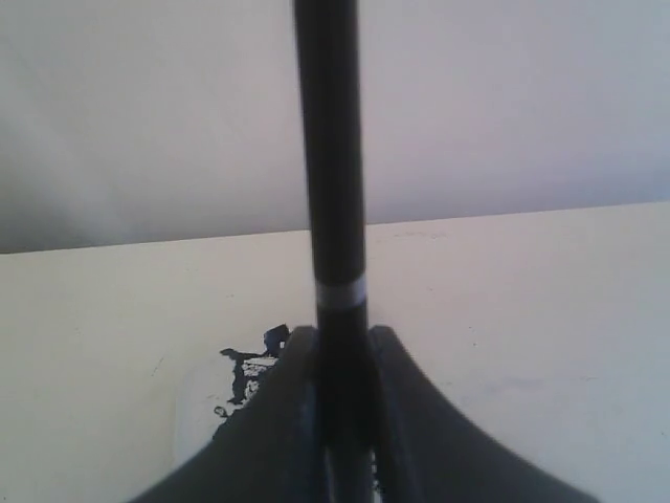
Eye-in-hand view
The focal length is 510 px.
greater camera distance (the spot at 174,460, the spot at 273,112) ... The spot at 273,112
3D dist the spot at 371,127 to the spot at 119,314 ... 19 inches
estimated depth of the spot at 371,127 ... 28 inches
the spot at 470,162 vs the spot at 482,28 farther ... The spot at 470,162
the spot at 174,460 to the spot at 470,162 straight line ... 20 inches
